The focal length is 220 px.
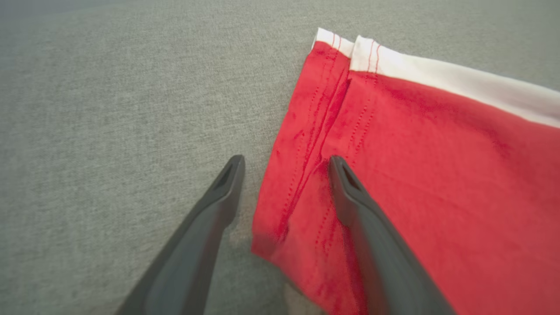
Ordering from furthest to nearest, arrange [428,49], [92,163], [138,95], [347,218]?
1. [428,49]
2. [138,95]
3. [92,163]
4. [347,218]

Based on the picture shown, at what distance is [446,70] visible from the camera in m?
0.144

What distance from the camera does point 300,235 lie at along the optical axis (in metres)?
0.094

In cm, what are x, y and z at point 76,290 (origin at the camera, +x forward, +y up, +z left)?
(8.2, -5.7, 8.3)

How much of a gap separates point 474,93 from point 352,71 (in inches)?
3.26

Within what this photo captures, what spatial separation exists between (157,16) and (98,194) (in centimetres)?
14.8

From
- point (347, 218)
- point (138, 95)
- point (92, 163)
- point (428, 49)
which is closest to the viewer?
point (347, 218)

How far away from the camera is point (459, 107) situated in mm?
129

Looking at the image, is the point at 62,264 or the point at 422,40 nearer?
the point at 62,264

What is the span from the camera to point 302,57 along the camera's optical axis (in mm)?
152

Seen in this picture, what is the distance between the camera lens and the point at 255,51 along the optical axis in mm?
152

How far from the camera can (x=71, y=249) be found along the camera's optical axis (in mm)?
88

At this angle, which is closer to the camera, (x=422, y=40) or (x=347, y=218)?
(x=347, y=218)

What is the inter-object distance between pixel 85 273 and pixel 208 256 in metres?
0.063

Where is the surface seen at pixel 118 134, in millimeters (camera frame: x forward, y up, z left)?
(114, 9, 87)

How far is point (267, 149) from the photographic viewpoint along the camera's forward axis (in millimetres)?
116

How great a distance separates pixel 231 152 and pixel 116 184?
0.057 meters

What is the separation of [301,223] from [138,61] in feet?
0.478

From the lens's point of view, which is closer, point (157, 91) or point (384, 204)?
point (384, 204)

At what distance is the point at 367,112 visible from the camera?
127mm

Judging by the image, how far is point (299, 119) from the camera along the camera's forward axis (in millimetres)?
122

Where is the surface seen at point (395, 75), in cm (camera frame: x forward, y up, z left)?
(14.1, 4.9, -7.7)

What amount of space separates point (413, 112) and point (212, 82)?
0.126 meters
